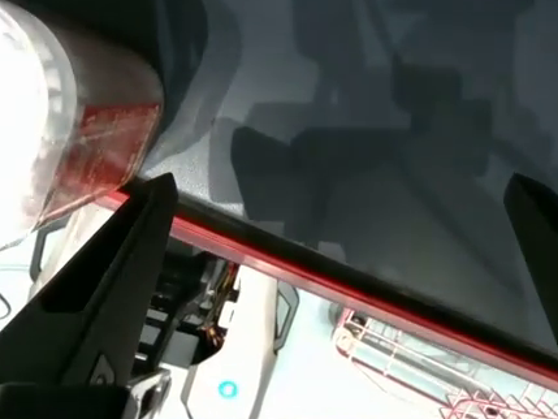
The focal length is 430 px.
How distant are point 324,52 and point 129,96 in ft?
0.25

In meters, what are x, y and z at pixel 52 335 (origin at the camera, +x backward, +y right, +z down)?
(-0.075, -0.038, 0.021)

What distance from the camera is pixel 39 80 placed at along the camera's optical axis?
0.326ft

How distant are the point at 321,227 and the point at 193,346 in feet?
3.06

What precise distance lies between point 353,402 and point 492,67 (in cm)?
123.8

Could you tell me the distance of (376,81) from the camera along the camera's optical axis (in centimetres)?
17.0

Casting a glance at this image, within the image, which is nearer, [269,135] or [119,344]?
[119,344]

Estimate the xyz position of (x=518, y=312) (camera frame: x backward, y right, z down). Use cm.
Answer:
(-21.7, 12.6, 5.5)

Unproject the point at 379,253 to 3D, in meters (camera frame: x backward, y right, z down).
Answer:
(-0.210, 0.050, 0.022)

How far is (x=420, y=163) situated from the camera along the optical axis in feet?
0.60

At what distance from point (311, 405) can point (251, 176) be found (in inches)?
47.65

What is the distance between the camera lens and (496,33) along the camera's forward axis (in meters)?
0.15

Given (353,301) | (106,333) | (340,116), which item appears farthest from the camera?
(353,301)

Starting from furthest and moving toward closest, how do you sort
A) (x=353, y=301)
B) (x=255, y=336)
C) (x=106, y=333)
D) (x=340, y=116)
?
(x=255, y=336) > (x=353, y=301) > (x=340, y=116) > (x=106, y=333)

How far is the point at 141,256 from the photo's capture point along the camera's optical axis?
0.10 m

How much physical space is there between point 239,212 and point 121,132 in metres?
0.07

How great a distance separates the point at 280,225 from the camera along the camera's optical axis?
20.9cm

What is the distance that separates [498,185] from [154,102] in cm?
15.2

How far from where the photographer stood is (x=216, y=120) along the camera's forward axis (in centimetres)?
18.9

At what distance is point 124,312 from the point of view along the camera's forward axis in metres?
0.09

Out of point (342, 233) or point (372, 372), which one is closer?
point (342, 233)

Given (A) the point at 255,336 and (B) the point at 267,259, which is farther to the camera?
(A) the point at 255,336

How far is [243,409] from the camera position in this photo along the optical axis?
1063 millimetres
